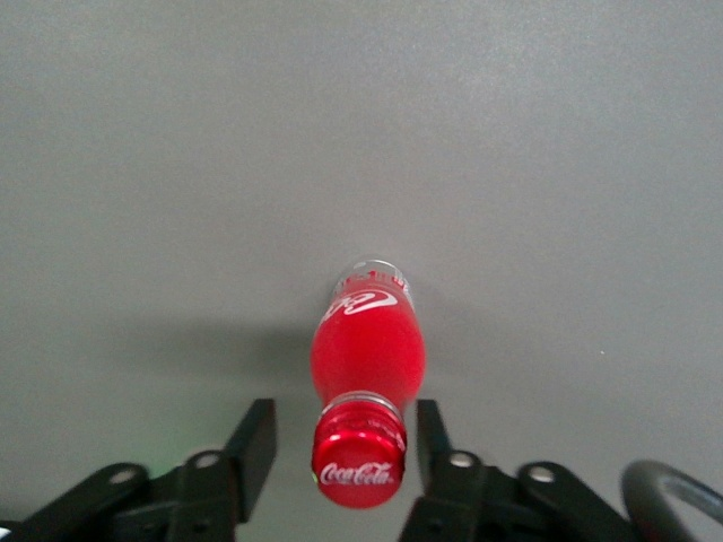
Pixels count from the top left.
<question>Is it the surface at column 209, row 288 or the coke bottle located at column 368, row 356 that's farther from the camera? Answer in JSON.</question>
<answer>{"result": "surface at column 209, row 288"}</answer>
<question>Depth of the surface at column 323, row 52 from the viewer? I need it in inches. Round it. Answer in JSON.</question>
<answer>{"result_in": 11}</answer>
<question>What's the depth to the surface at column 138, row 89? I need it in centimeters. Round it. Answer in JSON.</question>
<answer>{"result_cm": 27}</answer>
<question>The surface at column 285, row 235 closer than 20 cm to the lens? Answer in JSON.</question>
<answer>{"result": false}</answer>
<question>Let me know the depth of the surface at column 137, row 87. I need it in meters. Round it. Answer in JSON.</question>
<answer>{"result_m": 0.27}</answer>
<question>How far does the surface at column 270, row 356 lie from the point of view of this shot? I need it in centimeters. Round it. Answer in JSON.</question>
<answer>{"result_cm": 31}</answer>
